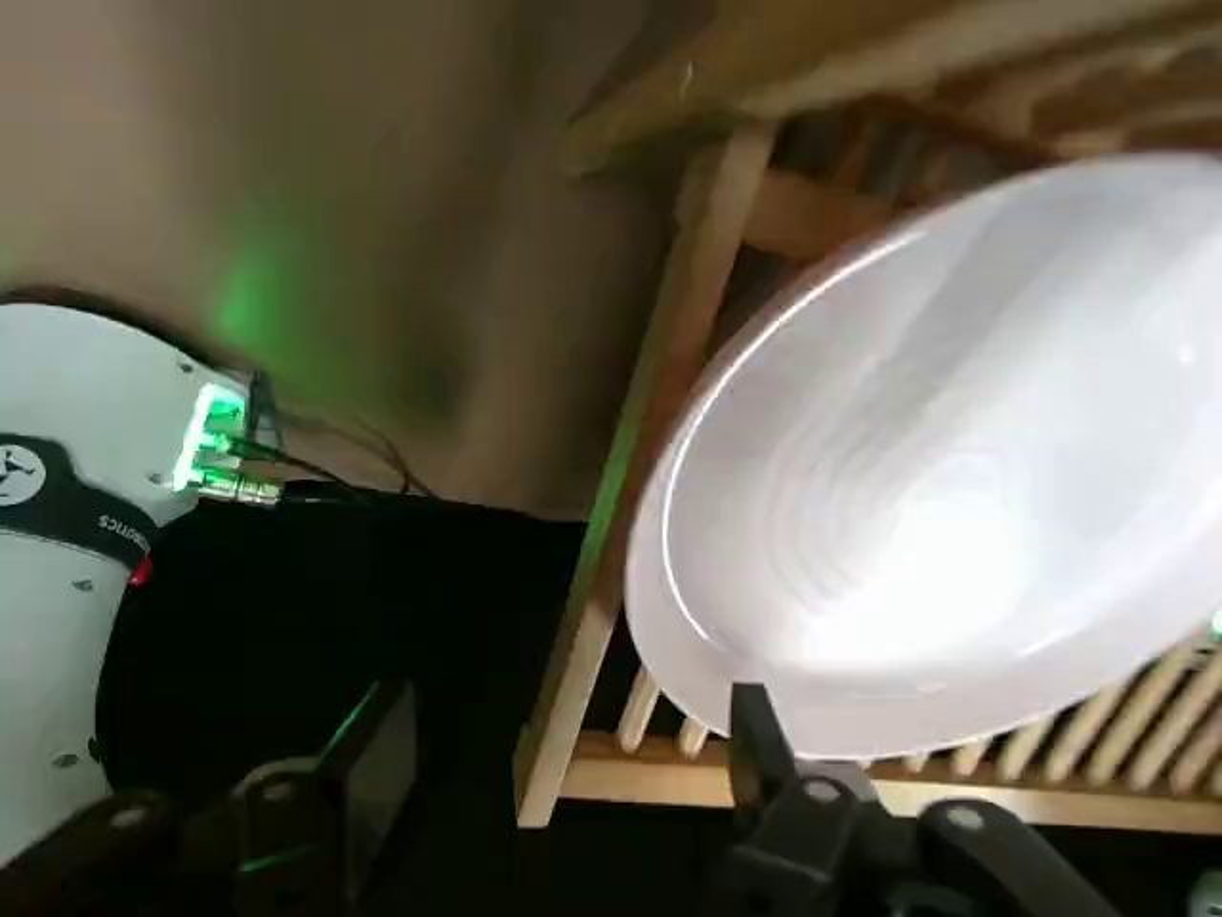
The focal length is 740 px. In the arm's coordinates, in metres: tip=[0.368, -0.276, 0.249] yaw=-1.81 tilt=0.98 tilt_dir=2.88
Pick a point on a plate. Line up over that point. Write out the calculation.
Plate: at (930, 511)
Going straight down, the gripper lands at: (609, 138)
Offset right in the image ≈ 0.094 m
Offset up in the image ≈ -0.031 m
Image right, in the arm's axes = (cos(yaw), sin(yaw)) = (cos(-1.81), sin(-1.81)) = (-0.237, -0.972)
Image up, in the arm's axes = (-sin(yaw), cos(yaw)) = (0.972, -0.237)
Move = offset right × image right + offset up × image up = 0.094 × (-0.237, -0.972) + (-0.031) × (0.972, -0.237) = (-0.052, -0.084) m
Goal = tip + move = (0.368, -0.276) + (-0.052, -0.084) = (0.316, -0.360) m
Distance to move = √((-0.052)² + (-0.084)²) = 0.099 m
Lined up already (within 0.02 m)? 0.099 ≥ 0.02, so no
